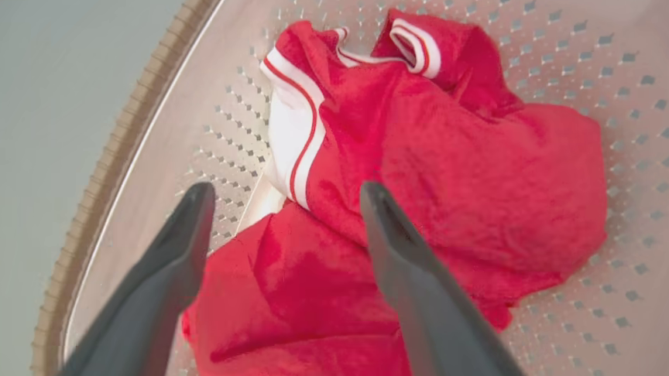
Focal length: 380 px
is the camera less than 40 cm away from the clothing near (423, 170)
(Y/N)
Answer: Y
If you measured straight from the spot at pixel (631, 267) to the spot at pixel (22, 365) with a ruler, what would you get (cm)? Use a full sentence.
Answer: The direct distance between the spot at pixel (631, 267) and the spot at pixel (22, 365) works out to 44.4 cm.
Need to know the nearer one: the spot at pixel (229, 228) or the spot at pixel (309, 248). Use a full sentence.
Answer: Of the spot at pixel (229, 228) and the spot at pixel (309, 248), nearest the camera position is the spot at pixel (309, 248).
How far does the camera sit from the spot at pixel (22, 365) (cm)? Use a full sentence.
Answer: The distance from the camera to the spot at pixel (22, 365) comes out to 31.0 cm.
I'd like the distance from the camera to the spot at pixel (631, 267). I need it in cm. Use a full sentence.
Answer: The estimated depth of the spot at pixel (631, 267) from the camera is 16.7 cm.
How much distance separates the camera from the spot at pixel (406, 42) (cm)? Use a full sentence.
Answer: The spot at pixel (406, 42) has a depth from the camera of 21.2 cm.
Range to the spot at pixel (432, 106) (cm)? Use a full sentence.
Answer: Relative to the camera, the spot at pixel (432, 106) sits at a depth of 19.3 cm.
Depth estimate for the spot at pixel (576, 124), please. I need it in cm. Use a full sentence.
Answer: The camera is separated from the spot at pixel (576, 124) by 18.7 cm.
